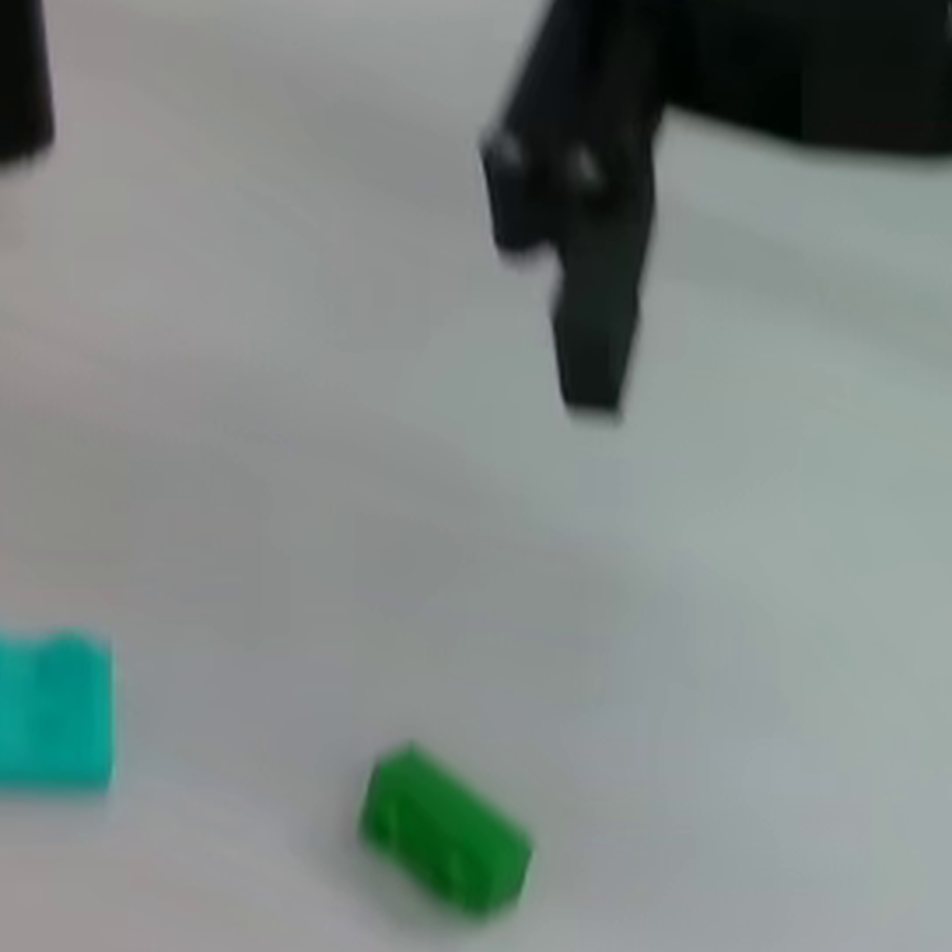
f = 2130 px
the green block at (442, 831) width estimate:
1.8 centimetres
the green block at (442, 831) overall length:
3.3 centimetres
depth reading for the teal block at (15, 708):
36.3 centimetres
